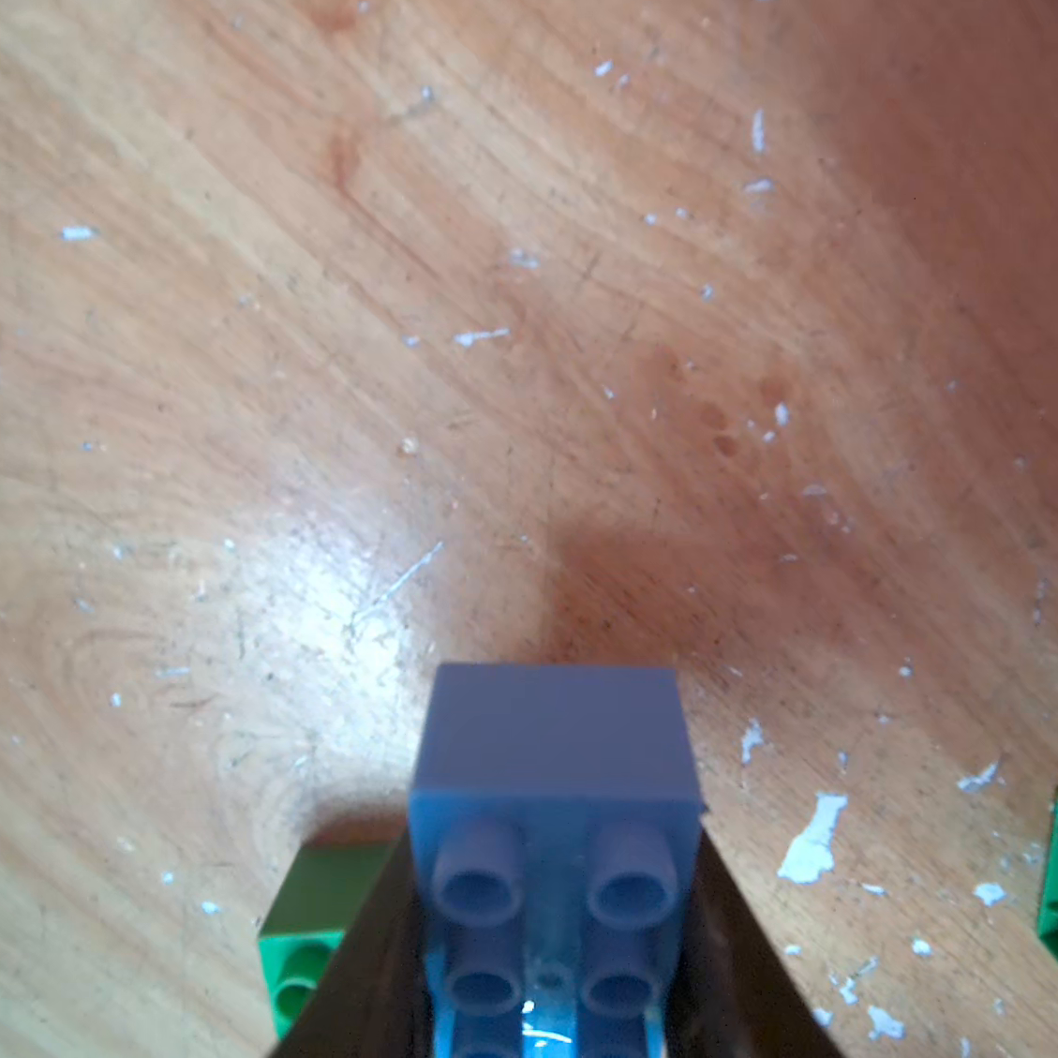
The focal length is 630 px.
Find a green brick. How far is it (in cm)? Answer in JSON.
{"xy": [330, 880], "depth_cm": 11.3}
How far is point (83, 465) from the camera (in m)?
0.11
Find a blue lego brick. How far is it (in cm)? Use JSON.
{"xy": [555, 797], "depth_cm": 6.9}
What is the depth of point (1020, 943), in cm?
12.6
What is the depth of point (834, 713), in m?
0.12
